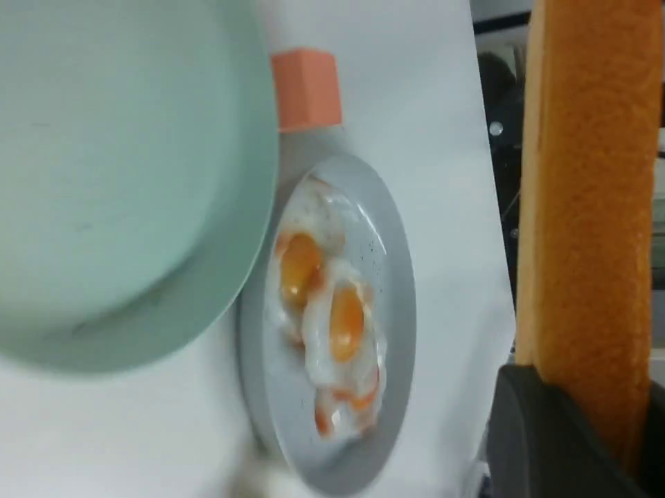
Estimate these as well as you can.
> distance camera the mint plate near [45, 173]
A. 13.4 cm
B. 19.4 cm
B
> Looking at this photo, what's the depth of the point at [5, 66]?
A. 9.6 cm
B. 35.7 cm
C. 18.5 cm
C
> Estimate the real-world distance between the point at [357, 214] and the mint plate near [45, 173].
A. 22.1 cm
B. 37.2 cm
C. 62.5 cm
A
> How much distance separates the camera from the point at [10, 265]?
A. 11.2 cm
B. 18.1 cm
B
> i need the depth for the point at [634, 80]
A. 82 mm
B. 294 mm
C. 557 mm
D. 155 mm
A
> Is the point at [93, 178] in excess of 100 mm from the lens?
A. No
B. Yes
B
